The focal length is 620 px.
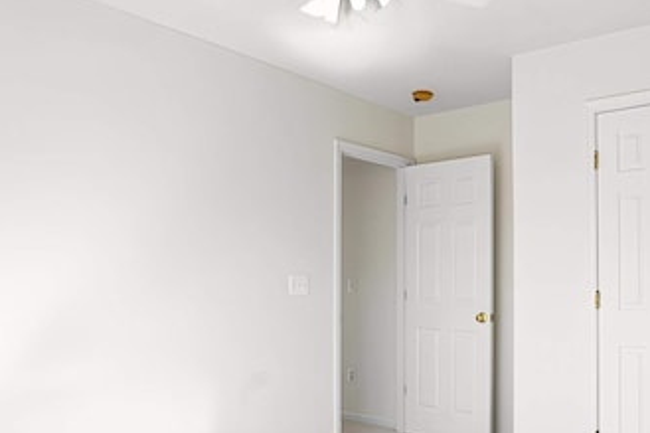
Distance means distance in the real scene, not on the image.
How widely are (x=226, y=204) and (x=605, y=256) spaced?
85.1 inches

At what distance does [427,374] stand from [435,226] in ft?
3.75

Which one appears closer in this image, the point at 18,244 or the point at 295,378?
the point at 18,244

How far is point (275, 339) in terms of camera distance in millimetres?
3894

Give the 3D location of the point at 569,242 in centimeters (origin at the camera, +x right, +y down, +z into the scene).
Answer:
(138, 14, 334)

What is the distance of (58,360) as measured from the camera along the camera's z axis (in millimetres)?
2982

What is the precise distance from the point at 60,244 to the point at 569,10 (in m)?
2.68

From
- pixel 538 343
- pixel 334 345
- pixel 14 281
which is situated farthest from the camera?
pixel 334 345

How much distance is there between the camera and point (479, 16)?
10.3 ft

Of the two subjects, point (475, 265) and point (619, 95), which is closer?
point (619, 95)

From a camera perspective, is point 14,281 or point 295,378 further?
point 295,378

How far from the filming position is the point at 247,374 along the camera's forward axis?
372 cm

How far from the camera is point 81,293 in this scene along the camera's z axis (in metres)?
3.09

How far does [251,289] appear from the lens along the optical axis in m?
3.80

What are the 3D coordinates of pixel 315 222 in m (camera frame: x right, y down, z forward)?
(-0.05, 0.05, 4.21)

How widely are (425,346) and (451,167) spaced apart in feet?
4.57

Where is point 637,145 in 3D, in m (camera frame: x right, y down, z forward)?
(1.67, -0.38, 3.15)

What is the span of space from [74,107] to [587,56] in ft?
8.72

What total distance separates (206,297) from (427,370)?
1943 mm

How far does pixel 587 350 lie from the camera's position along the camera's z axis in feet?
10.5

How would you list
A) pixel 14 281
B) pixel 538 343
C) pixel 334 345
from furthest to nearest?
pixel 334 345 → pixel 538 343 → pixel 14 281

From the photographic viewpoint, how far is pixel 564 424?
3.28 metres

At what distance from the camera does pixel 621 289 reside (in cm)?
313
